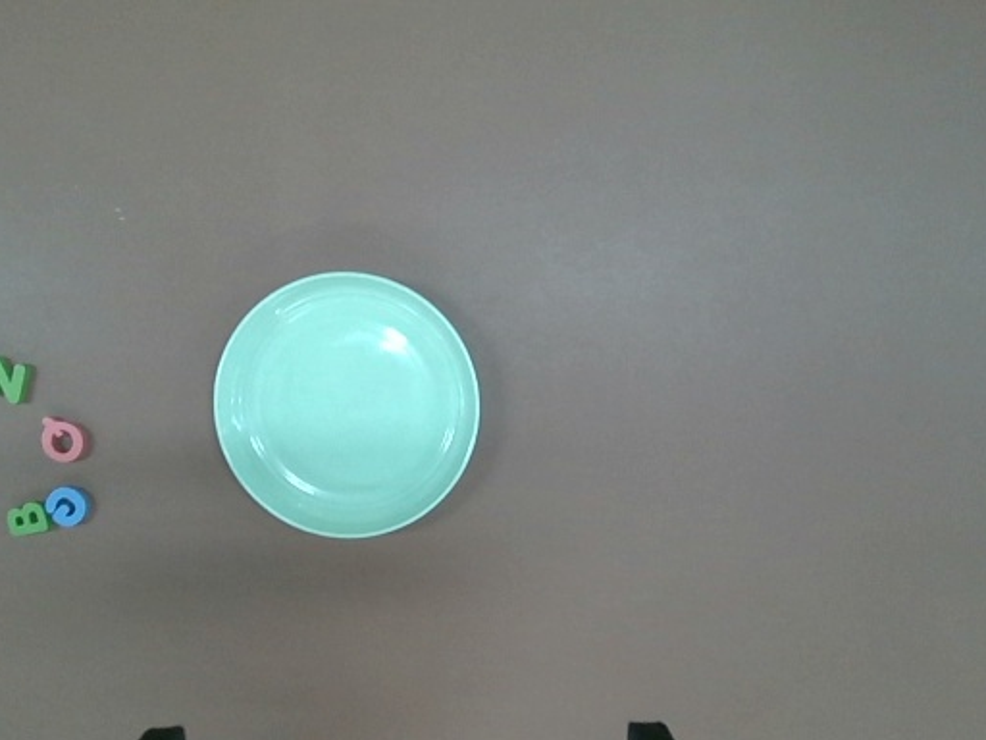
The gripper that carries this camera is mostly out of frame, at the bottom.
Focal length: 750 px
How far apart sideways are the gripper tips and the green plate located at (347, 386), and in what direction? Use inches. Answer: Approximately 2.7 inches to the left.
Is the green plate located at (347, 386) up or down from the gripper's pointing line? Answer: Move up.
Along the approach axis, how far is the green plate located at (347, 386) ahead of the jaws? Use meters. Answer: It's 0.424 meters.
